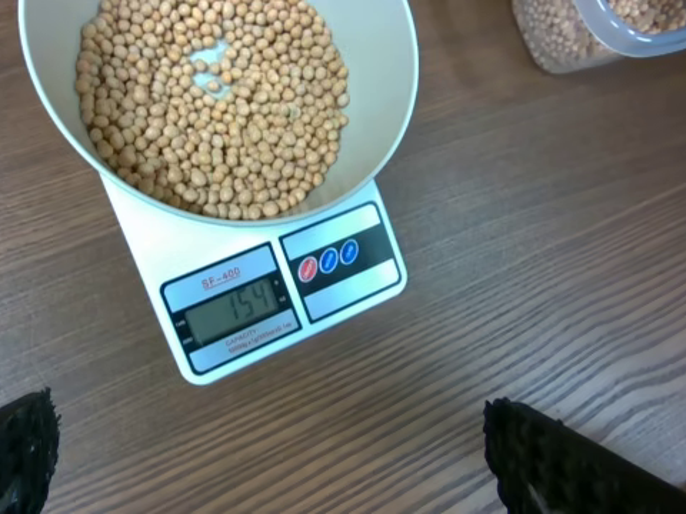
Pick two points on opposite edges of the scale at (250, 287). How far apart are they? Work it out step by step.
Real size ~ 15.0 cm
Edge pixels: (144, 285), (378, 192)
Size in pixels = sqrt((378 - 144)**2 + (285 - 192)**2) = 252 px
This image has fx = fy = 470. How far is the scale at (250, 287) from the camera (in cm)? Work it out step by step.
Distance from the camera = focal length * real size / size in pixels = 470 * 15.0 / 252 = 28.0 cm
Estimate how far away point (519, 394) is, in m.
0.325
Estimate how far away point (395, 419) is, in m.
0.299
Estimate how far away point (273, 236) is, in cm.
27.0
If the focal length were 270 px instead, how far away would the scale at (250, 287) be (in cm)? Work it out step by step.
Distance from the camera = focal length * real size / size in pixels = 270 * 15.0 / 252 = 16.1 cm
